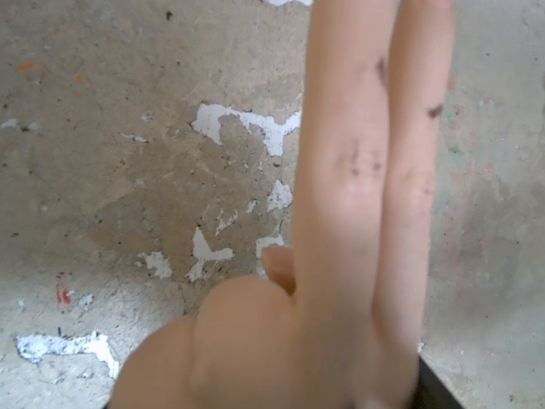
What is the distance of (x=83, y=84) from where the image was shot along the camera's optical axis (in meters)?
0.129

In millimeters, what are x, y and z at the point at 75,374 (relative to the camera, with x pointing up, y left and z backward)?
(-63, 79, -142)

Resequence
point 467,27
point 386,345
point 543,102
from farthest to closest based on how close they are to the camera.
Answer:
point 543,102
point 467,27
point 386,345

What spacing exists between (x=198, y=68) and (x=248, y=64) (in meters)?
0.024

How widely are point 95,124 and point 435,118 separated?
0.406 ft

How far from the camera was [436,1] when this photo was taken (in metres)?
0.064

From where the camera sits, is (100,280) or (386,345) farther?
(100,280)

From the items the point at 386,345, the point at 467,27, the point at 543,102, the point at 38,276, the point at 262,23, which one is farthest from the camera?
the point at 543,102

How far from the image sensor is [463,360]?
245 millimetres

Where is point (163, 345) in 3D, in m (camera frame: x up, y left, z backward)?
(-0.026, 0.022, -0.070)

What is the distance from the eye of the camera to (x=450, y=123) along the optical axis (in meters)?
0.213

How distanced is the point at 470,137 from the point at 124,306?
9.10 inches

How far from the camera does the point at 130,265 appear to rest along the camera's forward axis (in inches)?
5.69

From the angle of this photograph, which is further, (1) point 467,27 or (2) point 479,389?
(2) point 479,389

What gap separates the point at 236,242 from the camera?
0.162 meters

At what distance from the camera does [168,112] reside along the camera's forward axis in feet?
0.466

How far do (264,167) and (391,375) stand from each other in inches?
4.27

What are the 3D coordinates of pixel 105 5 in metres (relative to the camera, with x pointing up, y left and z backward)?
(0.074, 0.066, -0.127)

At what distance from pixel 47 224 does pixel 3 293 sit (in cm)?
2.7

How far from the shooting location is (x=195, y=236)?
0.505ft

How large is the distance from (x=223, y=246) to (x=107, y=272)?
0.049m

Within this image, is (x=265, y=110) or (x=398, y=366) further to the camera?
(x=265, y=110)

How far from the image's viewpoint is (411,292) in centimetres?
7.1
